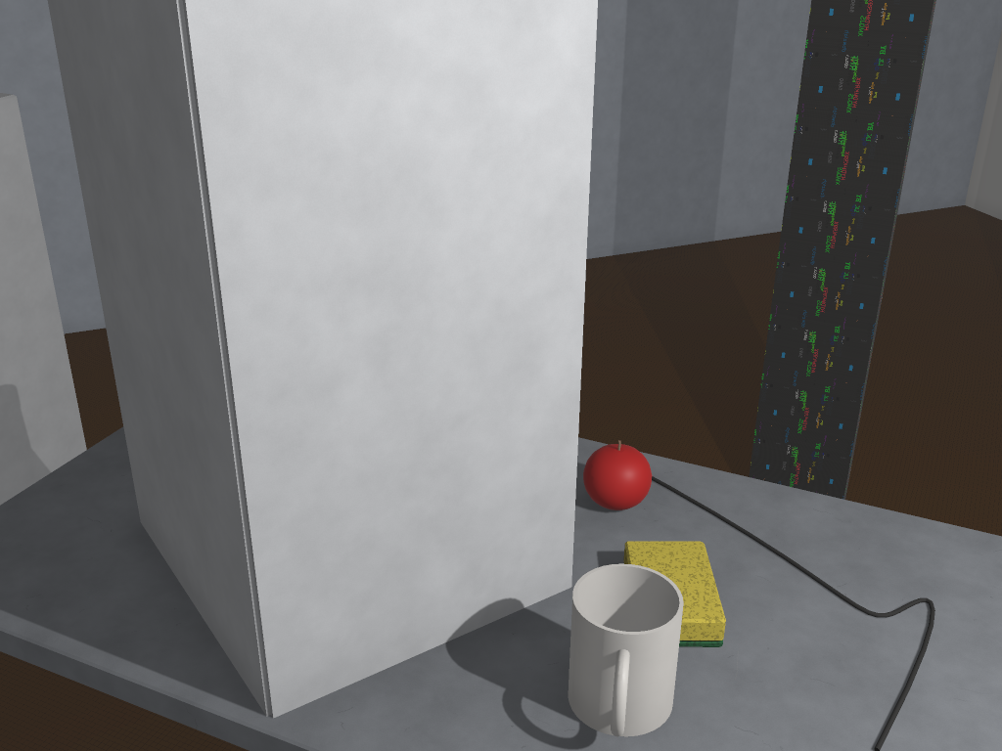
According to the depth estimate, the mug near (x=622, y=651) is 776 millimetres from the camera.
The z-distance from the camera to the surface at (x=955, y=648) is 909 millimetres.
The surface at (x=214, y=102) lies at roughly 622 millimetres from the camera.
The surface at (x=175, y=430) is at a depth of 848 millimetres.
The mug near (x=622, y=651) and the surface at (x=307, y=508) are 250 millimetres apart.
